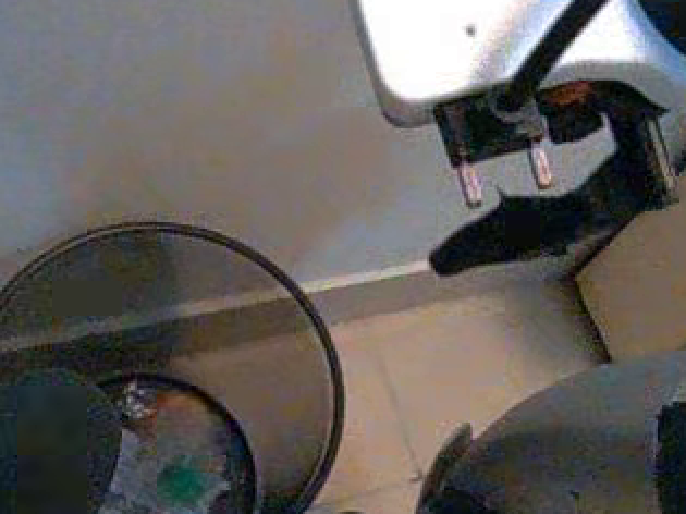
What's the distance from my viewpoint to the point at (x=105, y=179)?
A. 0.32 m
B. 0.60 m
B

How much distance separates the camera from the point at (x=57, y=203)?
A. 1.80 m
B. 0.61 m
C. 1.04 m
B

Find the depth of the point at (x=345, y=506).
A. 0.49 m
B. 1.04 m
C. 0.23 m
B

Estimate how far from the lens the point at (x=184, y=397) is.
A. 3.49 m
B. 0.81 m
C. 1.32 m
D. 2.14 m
B

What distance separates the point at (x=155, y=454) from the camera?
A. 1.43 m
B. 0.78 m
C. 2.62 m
B

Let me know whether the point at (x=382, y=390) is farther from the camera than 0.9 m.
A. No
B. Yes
B

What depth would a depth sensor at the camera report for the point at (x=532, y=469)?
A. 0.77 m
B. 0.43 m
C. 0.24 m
B

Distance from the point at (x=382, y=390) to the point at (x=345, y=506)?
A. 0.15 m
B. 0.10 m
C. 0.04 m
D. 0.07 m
A

